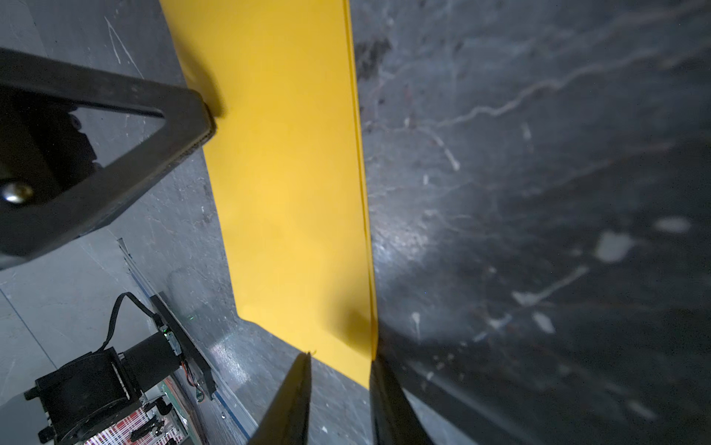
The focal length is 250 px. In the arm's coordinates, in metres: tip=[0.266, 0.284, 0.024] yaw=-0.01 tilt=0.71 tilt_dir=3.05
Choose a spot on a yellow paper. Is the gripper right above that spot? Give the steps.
Yellow paper: pixel (265, 54)
Where the gripper would land: (352, 349)
Error right in the picture ≈ -0.037 m
Error up in the picture ≈ 0.099 m
Picture right, in the arm's axes = (cos(yaw), sin(yaw)) = (cos(-0.01), sin(-0.01)) = (1.000, -0.010)
Picture up, in the arm's axes = (-sin(yaw), cos(yaw)) = (0.010, 1.000)
Move = error right × picture right + error up × picture up = -0.037 × (1.000, -0.010) + 0.099 × (0.010, 1.000) = (-0.036, 0.099) m
New position = tip + move = (0.266, 0.284) + (-0.036, 0.099) = (0.230, 0.383) m
Distance to move = √((-0.036)² + 0.099²) = 0.105 m
Lined up (within 0.02 m)? 0.105 ≥ 0.02, so no
